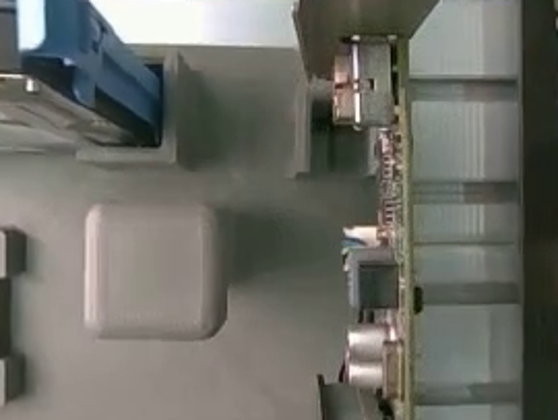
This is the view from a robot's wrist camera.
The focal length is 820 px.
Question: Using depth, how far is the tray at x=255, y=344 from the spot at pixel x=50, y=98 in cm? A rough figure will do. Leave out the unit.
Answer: 16

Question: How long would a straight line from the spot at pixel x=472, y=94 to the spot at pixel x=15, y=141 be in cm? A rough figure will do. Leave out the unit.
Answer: 17

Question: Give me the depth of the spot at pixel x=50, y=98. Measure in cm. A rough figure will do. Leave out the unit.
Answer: 19

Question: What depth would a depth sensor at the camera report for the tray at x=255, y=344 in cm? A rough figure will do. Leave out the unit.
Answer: 31

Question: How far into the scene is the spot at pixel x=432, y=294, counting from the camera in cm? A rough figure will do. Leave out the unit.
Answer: 32

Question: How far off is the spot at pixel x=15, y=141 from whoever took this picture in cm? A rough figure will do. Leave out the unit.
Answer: 27

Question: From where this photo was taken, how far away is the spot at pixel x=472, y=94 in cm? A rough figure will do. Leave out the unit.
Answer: 32

